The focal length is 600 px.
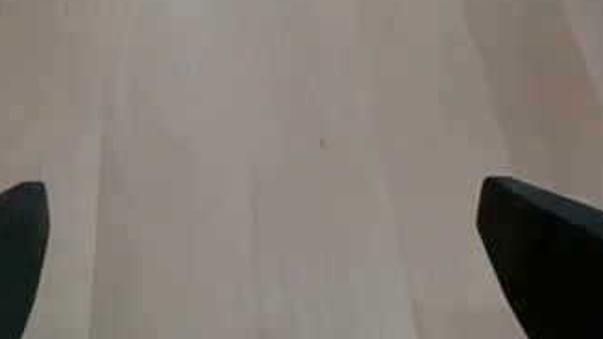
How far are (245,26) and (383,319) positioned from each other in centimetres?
10.7

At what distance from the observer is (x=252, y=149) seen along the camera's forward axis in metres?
0.19

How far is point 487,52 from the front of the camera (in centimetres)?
24.4

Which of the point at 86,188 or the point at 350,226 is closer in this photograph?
the point at 86,188

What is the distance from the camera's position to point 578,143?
238 millimetres

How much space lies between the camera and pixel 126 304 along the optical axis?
6.32 inches

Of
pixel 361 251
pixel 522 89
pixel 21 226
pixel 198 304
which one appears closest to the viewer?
pixel 21 226

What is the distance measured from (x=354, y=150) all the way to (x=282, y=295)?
0.06 meters

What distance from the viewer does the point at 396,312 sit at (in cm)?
18.6

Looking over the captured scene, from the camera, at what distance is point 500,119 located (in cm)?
23.1

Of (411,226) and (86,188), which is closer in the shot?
(86,188)

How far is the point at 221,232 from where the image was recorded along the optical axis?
178mm

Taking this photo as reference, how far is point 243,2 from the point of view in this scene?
0.711ft

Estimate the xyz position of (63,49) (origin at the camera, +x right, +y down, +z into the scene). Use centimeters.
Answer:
(-7.7, -3.9, 18.5)

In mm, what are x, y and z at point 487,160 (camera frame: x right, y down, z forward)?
(62, -4, 221)

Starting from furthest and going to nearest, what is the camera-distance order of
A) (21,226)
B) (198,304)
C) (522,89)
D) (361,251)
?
(522,89) > (361,251) > (198,304) > (21,226)

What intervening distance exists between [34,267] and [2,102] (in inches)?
3.75

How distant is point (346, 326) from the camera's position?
179 millimetres

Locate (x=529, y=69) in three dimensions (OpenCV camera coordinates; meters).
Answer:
(0.087, -0.039, 0.247)

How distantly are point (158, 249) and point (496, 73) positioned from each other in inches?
5.76

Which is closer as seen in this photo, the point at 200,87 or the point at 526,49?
the point at 200,87

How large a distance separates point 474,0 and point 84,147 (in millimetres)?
169

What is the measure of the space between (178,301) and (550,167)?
14.0 cm
